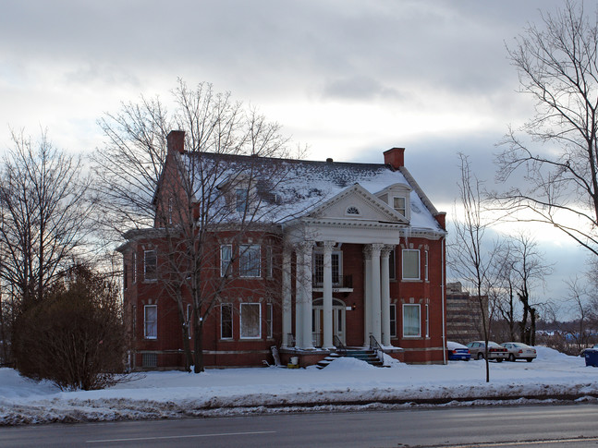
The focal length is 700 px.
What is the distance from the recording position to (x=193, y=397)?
1800 centimetres

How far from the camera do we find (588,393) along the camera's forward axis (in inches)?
846

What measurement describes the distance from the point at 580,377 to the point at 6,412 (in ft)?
64.4

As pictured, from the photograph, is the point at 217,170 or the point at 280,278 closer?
the point at 217,170

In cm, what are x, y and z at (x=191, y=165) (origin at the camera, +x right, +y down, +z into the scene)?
(-446, -242, 2911)

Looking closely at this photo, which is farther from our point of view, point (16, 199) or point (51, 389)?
point (16, 199)

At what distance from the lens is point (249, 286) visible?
3397 cm

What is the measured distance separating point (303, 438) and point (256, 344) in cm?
2254

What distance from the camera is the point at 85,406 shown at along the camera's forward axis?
16.4m

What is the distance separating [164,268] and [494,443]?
793 inches

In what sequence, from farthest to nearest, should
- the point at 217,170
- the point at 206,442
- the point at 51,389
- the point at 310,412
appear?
the point at 217,170, the point at 51,389, the point at 310,412, the point at 206,442

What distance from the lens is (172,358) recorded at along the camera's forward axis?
34098mm

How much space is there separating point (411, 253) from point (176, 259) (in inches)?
556

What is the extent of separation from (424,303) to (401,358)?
432 cm

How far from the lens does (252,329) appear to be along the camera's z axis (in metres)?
34.5

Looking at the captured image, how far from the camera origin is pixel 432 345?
37901 millimetres

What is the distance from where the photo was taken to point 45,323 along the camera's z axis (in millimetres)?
19895

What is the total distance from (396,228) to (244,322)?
8882mm

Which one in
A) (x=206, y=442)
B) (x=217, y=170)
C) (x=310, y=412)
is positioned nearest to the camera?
(x=206, y=442)

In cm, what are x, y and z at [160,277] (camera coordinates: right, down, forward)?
(-538, 208, 2713)

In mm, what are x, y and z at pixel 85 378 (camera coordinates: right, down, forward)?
(-6211, 4490, 20348)

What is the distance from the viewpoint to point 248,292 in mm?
33970

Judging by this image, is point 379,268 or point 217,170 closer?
point 217,170
